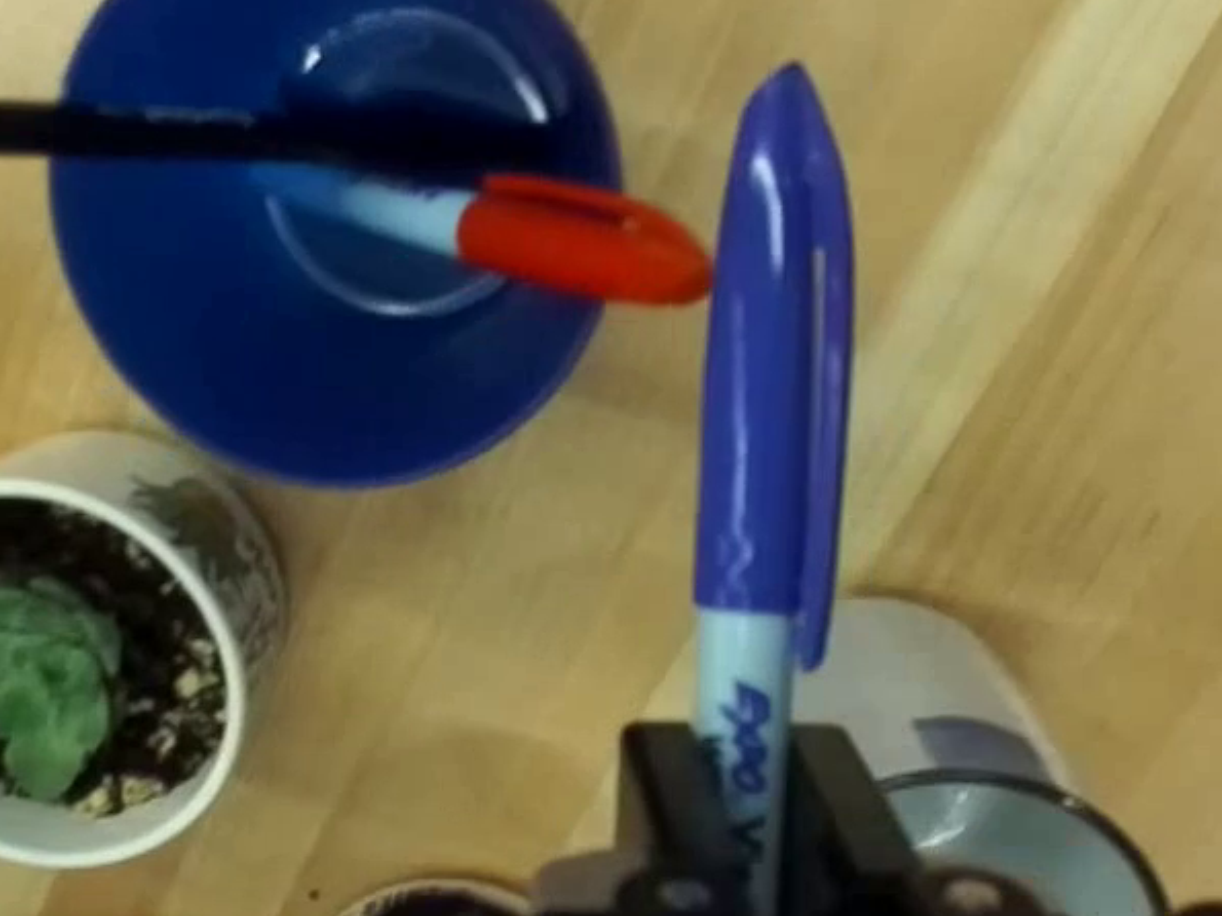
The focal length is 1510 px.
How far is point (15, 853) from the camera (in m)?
0.300
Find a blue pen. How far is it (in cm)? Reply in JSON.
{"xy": [779, 278], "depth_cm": 14.4}
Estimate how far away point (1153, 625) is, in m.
0.322
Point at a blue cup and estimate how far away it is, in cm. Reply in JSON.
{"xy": [341, 360], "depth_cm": 24.8}
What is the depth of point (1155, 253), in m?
0.298
